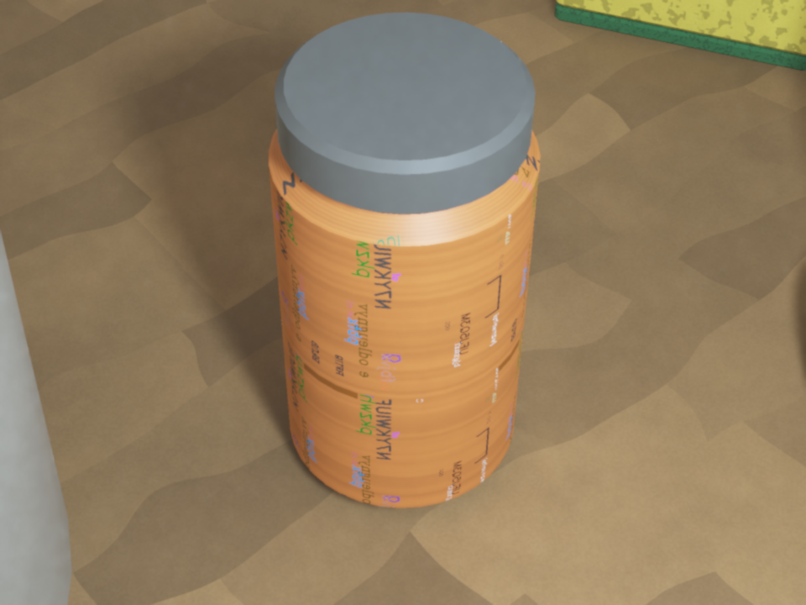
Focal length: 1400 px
<question>Which of point 320,207 and point 714,193 is at the greater distance from the camera?</question>
<answer>point 714,193</answer>
<question>How distant is the jar at 403,252 from point 407,281?</question>
<answer>0.9 cm</answer>
<question>Depth reading at the jar at 403,252?</question>
<answer>30.0 cm</answer>
<question>What depth does the camera see point 368,209 at?</question>
<answer>29.6 cm</answer>
<question>distance from camera to point 32,505?</question>
<answer>31.2 cm</answer>
<question>Depth reading at point 264,117?</question>
<answer>49.0 cm</answer>
<question>What's the camera's distance to point 407,281?</question>
<answer>30.7 cm</answer>
